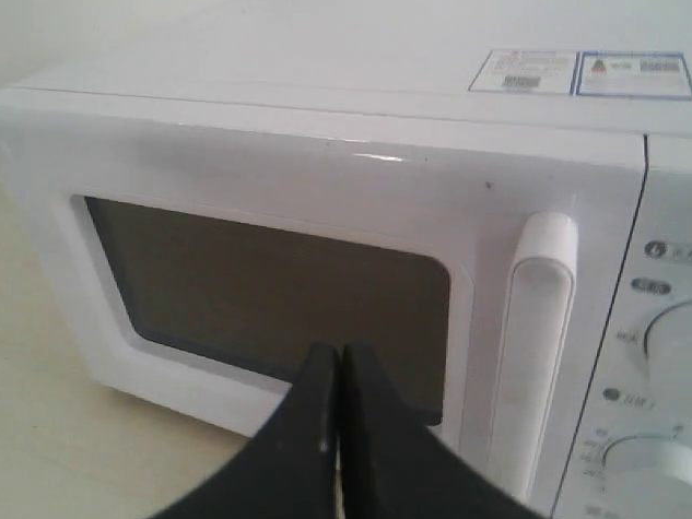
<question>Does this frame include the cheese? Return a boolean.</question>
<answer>false</answer>
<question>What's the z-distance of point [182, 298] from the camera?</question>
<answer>35 cm</answer>
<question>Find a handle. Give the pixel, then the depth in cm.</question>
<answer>[539, 327], 19 cm</answer>
